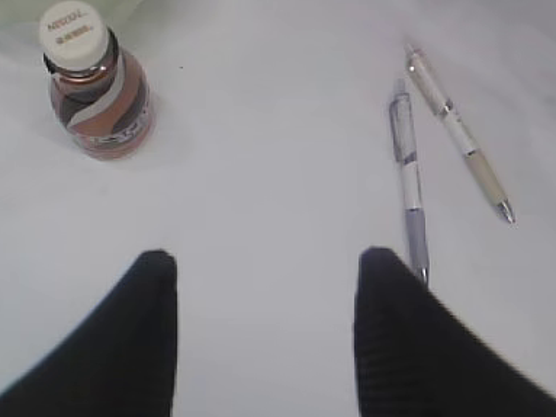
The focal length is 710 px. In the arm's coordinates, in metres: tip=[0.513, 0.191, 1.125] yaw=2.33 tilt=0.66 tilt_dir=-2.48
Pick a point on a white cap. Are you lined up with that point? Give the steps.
White cap: pixel (73, 31)
Where the gripper would land if lowered vertically: (216, 318)
Error right in the image ≈ -0.076 m
Error up in the image ≈ 0.131 m
Image right, in the arm's axes = (cos(yaw), sin(yaw)) = (cos(2.33), sin(2.33)) = (-0.688, 0.725)
Image up, in the arm's axes = (-sin(yaw), cos(yaw)) = (-0.725, -0.688)
Move = error right * image right + error up * image up = -0.076 * (-0.688, 0.725) + 0.131 * (-0.725, -0.688) = (-0.043, -0.145) m
Target = tip + move = (0.513, 0.191) + (-0.043, -0.145) = (0.470, 0.046) m
Distance to move = sqrt((-0.043)^2 + (-0.145)^2) = 0.151 m
Lined up (within 0.02 m)? 0.151 >= 0.02, so no
